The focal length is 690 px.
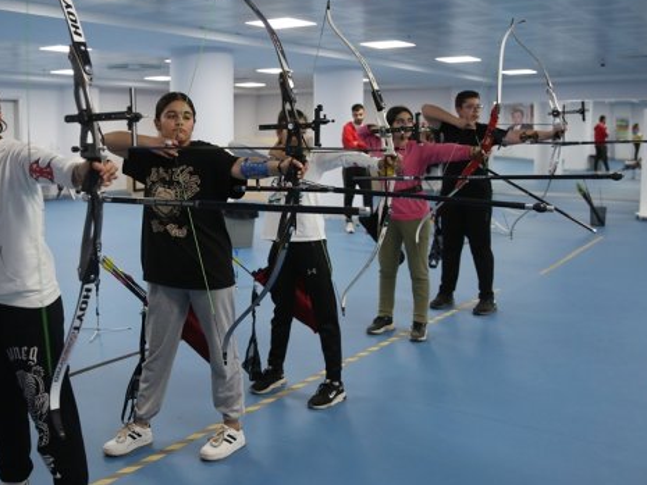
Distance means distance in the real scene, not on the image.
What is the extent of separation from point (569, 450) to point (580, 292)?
3124 mm

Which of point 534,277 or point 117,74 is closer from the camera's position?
point 534,277

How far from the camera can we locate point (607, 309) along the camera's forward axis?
5199 mm

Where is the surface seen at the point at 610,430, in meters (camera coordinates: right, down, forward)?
(1.22, 0.80, 3.07)

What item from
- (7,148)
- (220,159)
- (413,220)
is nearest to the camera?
(7,148)

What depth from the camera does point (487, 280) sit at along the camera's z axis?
5004mm

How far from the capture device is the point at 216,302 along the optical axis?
2518 millimetres

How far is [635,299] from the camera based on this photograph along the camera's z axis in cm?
552

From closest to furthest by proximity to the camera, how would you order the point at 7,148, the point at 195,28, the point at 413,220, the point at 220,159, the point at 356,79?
the point at 7,148 < the point at 220,159 < the point at 413,220 < the point at 195,28 < the point at 356,79

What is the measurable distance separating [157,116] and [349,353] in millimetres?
2033

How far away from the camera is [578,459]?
110 inches

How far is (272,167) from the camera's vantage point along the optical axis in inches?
86.5

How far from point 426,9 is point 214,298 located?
195 inches

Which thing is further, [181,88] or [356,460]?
[181,88]

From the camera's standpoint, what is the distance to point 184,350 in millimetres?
4065

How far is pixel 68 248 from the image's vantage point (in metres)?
7.95

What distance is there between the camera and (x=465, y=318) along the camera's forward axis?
16.0 feet

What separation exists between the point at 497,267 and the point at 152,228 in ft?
16.0

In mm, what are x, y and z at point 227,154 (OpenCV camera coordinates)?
(-344, -313, 2441)

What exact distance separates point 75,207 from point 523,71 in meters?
8.83

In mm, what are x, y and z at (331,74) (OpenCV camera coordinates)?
(127, -2668, 10865)

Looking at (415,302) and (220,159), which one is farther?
(415,302)

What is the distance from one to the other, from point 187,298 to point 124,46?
6671 millimetres
